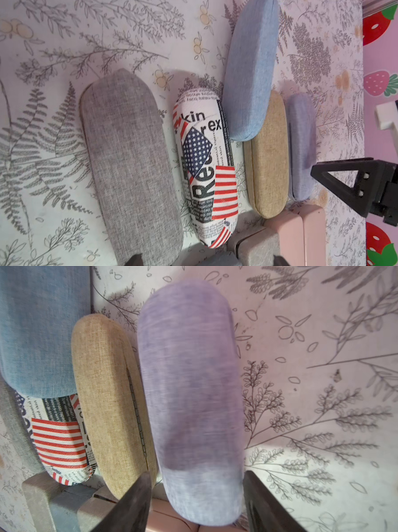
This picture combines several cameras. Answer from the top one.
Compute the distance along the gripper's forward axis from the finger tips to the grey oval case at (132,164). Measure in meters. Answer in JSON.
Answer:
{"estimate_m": 0.074}
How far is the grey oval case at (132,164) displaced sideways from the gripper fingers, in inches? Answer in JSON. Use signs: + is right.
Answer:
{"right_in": -2.5}
